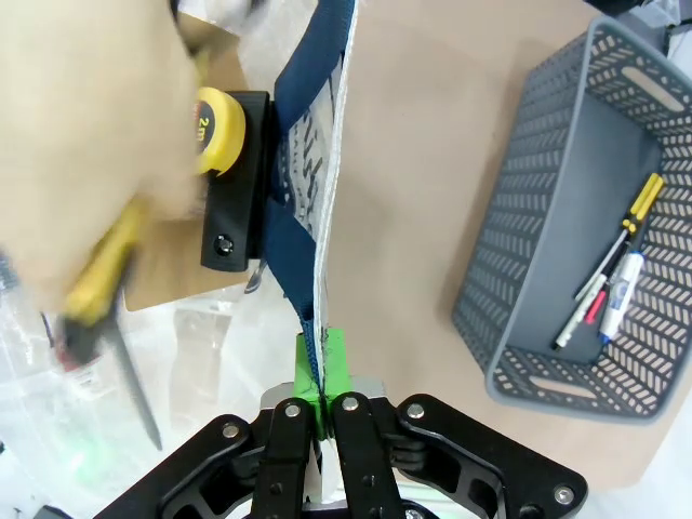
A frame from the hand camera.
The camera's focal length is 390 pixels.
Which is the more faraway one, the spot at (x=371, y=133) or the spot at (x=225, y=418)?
the spot at (x=371, y=133)
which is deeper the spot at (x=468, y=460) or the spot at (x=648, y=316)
the spot at (x=648, y=316)
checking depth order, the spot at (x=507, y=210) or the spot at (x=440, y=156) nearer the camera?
the spot at (x=507, y=210)
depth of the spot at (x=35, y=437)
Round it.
40 cm
